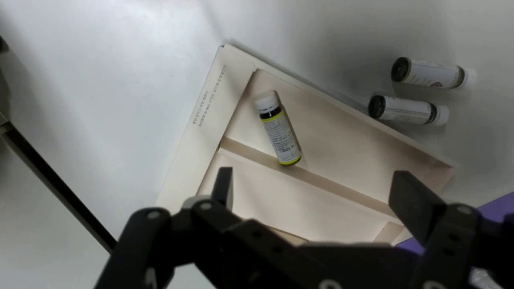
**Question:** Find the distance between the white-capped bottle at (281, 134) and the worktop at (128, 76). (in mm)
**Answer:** 158

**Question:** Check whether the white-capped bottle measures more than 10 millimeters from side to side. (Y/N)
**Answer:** Y

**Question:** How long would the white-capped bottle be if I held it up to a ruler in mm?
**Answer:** 81

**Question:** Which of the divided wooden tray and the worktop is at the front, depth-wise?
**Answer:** worktop

